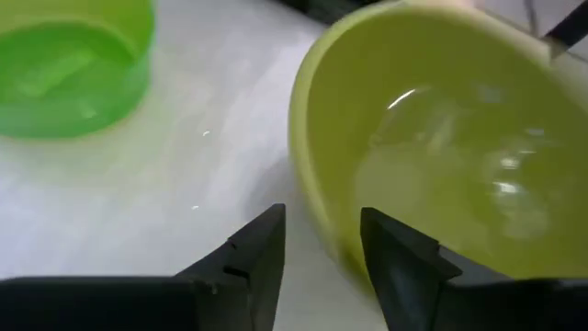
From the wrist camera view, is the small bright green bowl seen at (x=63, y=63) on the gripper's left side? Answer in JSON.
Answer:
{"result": true}
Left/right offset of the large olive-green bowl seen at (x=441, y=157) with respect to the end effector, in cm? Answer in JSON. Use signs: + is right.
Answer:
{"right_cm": 8.2}
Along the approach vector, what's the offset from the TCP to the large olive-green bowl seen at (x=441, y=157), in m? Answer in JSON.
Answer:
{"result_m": 0.082}
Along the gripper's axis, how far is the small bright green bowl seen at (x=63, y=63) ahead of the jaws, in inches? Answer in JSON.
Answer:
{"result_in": 3.9}
